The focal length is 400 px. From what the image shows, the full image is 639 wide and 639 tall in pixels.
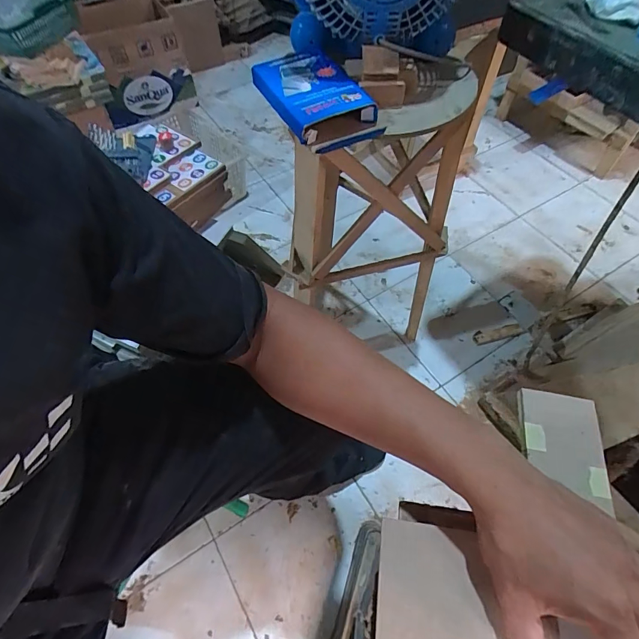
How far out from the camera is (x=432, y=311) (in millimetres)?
1079

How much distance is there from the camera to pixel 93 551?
1.282 feet

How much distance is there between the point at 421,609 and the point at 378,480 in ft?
1.811

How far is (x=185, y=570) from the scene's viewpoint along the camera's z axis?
77.0cm

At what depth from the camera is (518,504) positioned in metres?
0.276

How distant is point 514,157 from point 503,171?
9.5cm

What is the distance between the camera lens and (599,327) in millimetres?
945

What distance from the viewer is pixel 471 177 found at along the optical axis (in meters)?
1.365

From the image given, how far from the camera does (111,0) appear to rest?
1.571m

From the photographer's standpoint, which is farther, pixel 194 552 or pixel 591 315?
pixel 591 315

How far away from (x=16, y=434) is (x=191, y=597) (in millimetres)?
689

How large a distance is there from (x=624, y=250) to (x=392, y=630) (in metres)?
1.290

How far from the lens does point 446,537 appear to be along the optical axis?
1.087 feet

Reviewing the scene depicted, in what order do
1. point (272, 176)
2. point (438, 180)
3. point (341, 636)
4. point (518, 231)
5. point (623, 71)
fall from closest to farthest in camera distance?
point (623, 71), point (438, 180), point (341, 636), point (518, 231), point (272, 176)

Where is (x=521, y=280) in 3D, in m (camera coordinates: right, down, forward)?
(0.571, -0.112, 1.127)

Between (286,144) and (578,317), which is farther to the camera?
(286,144)

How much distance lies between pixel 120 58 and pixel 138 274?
170.2cm

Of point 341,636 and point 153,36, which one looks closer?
point 341,636

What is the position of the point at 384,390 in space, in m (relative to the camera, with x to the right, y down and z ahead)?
(0.053, 0.058, 0.327)

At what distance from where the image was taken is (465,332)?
1041mm

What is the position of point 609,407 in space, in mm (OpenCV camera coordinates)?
(471, 143, 650)

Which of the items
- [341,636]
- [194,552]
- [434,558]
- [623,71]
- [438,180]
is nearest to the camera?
[434,558]

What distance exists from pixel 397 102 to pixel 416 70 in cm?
6.1
